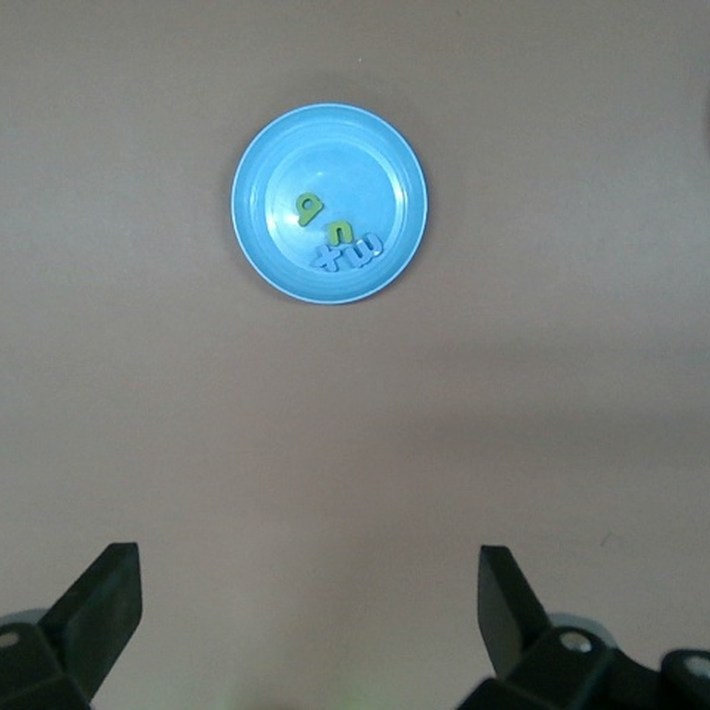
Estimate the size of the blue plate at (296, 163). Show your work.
Real size ≈ 20.0 cm
Opposite edges: (329, 104), (329, 303)
Size in pixels = 303 - 104 = 199 px
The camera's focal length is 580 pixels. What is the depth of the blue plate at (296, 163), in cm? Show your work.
Depth = focal length · real size / size in pixels = 580 · 20.0 / 199 = 58.3 cm
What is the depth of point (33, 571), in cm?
66.2
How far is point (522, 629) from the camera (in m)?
0.114
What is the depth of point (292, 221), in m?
0.600
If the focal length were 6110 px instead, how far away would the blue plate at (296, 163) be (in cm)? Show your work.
Depth = focal length · real size / size in pixels = 6110 · 20.0 / 199 = 614.1 cm
